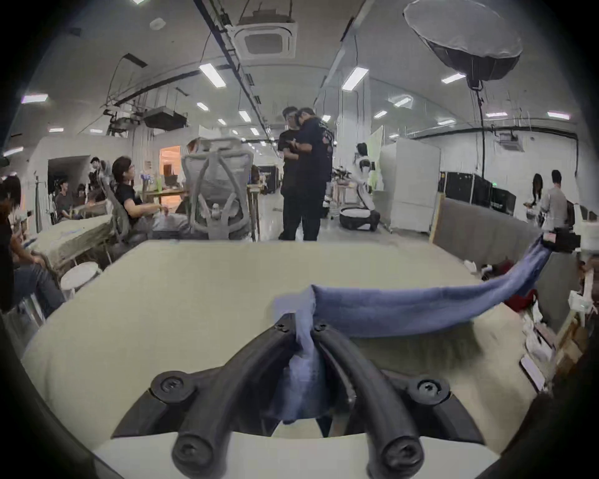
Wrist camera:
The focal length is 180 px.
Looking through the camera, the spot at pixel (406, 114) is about 5.15 m away.
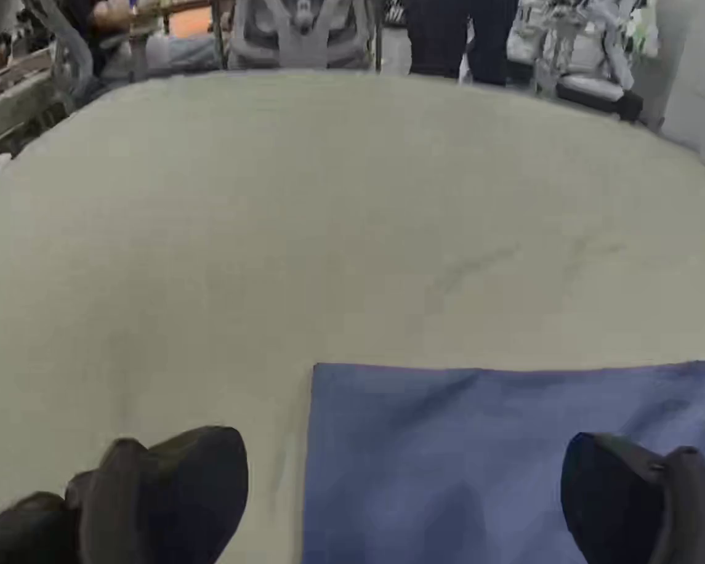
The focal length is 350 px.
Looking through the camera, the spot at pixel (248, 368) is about 0.18 m away.
